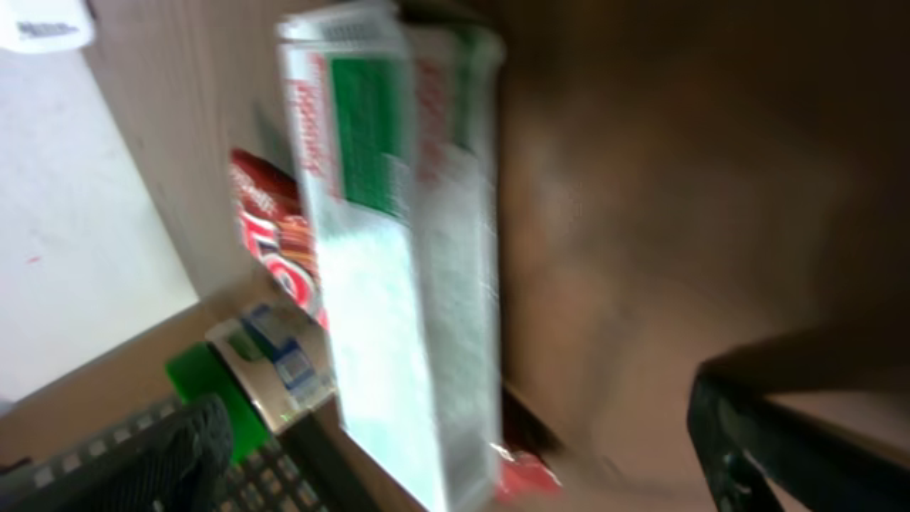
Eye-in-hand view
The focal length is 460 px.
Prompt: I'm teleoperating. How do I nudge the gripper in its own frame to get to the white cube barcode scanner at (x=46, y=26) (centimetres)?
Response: It's 29.1 centimetres left, 8.3 centimetres up and 29.1 centimetres forward.

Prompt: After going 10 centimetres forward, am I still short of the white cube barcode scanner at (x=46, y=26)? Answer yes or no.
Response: yes

